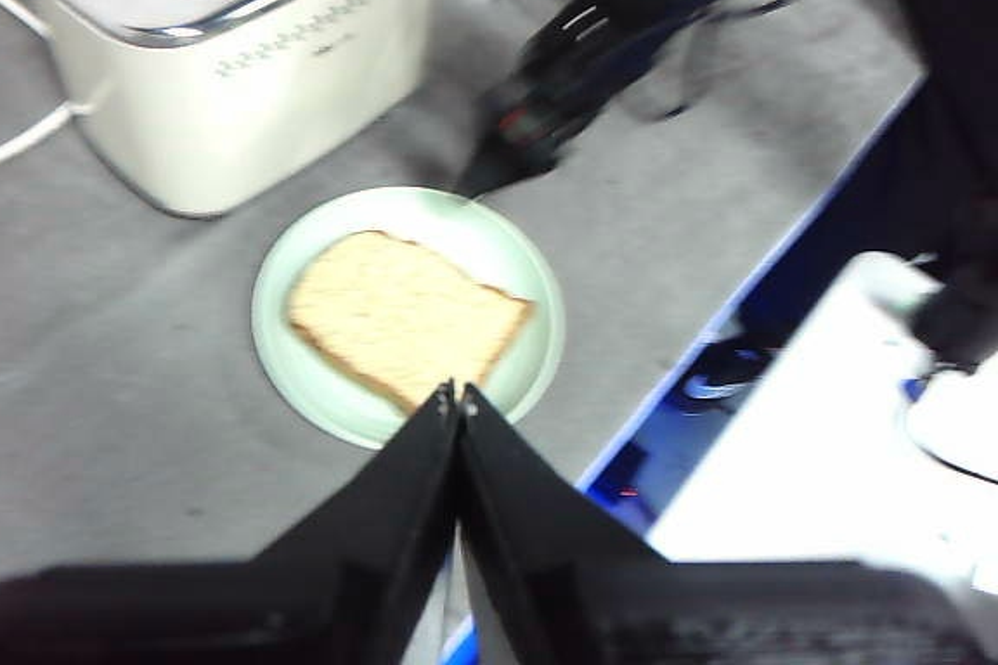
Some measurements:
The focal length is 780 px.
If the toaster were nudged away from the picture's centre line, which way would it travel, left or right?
left
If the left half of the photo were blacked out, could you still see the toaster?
no
